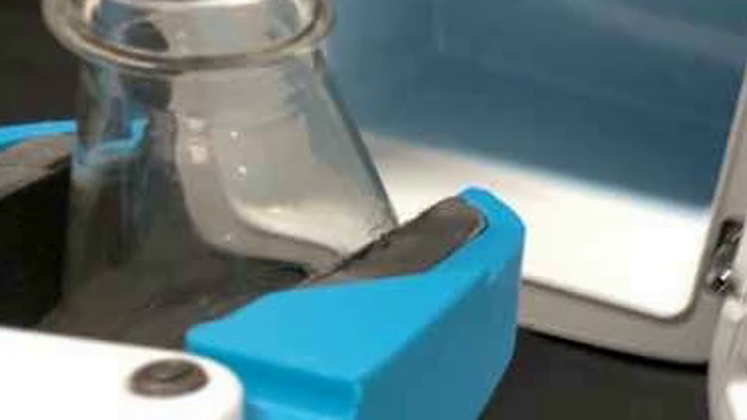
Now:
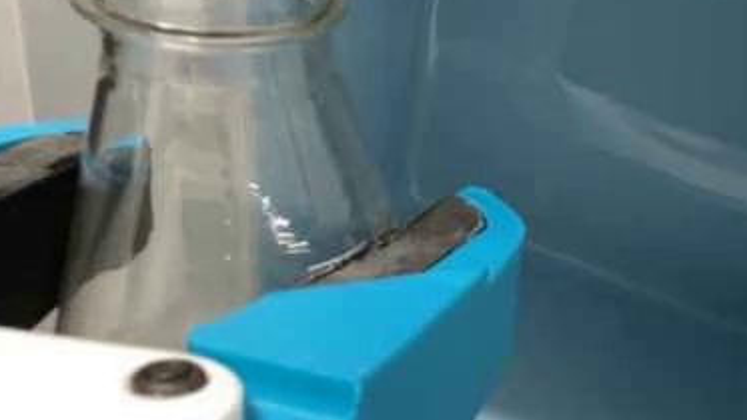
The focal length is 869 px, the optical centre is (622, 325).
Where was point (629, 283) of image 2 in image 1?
[615, 96]
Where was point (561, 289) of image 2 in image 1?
[560, 101]
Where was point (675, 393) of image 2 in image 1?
[655, 156]
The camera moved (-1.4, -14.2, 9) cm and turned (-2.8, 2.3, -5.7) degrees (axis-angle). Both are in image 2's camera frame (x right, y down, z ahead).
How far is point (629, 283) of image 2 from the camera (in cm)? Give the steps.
In image 1: (615, 96)
Lens distortion: small
With the camera's turn undone = (615, 96) rotated by (2.8, -2.3, 5.7) degrees = (605, 49)
Disparity in y = 49 - 283 = -234 px
Pixels from centre = 49 - 325 = -276 px
Depth = (focal length × move down - pixels from centre × move ahead) / disparity = (869 × (-14.2) - (-276) × 9) / (-234) = (-12339.8 - (-2484)) / (-234) = -9855.8 / (-234) = 42.1 cm
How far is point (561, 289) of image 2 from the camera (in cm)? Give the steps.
In image 1: (560, 101)
Lens distortion: small
With the camera's turn undone = (560, 101) rotated by (2.8, -2.3, 5.7) degrees = (549, 47)
Disparity in y = 47 - 289 = -242 px
Pixels from centre = 47 - 325 = -278 px
Depth = (focal length × move down - pixels from centre × move ahead) / disparity = (869 × (-14.2) - (-278) × 9) / (-242) = (-12339.8 - (-2502)) / (-242) = -9837.8 / (-242) = 40.7 cm
